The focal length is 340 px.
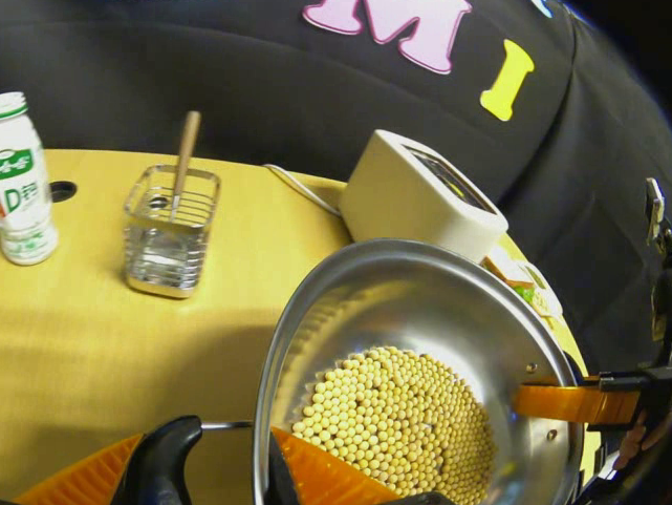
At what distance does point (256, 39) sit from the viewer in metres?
0.49

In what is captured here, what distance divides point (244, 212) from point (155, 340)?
0.854 ft

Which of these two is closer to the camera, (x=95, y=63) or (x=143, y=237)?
(x=143, y=237)

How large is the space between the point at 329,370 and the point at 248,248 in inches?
9.49

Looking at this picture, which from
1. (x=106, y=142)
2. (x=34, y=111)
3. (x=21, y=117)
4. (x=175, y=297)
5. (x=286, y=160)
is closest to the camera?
(x=21, y=117)

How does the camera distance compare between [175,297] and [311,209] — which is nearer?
[175,297]

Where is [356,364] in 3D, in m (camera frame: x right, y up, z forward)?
(0.018, -0.085, 0.224)

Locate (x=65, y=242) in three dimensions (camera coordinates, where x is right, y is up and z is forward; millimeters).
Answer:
(-282, 21, 278)

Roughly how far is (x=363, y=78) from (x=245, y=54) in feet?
0.82

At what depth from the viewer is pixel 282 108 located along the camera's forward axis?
0.63 metres

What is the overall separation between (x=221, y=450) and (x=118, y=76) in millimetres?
637

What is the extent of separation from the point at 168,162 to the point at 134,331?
36.5cm

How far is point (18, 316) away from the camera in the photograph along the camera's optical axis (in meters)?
0.19

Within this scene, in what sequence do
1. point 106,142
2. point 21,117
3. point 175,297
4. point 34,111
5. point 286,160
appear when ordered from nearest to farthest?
1. point 21,117
2. point 175,297
3. point 34,111
4. point 106,142
5. point 286,160

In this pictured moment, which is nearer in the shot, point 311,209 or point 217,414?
point 217,414

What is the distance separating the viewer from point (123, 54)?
40.2cm

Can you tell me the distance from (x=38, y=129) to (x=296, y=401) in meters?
0.66

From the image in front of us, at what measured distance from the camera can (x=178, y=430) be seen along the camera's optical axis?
105 mm

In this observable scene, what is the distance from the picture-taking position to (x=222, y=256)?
373 mm

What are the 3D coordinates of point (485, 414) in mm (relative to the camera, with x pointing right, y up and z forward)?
(149, -147, 248)

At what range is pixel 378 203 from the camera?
469mm

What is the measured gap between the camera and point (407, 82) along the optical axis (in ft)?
2.21

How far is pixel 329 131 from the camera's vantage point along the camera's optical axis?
710 millimetres
